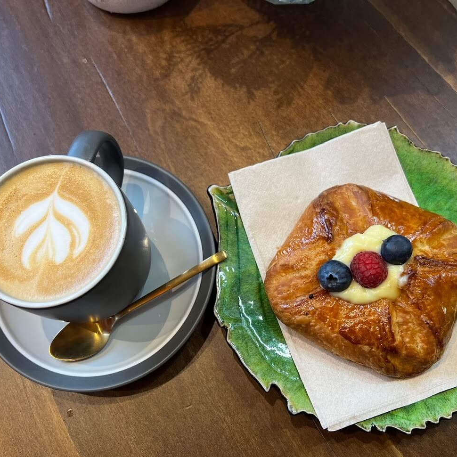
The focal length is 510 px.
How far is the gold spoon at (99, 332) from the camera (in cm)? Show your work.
Opposite edges: (51, 343), (224, 259)
Real size parallel to the image plane ≈ 11.5 cm
Size in the image = √((224 − 51)² + (343 − 259)²) = 192 px
Distance = focal length × real size ÷ size in the image = 510 × 11.5 ÷ 192 = 30.5 cm
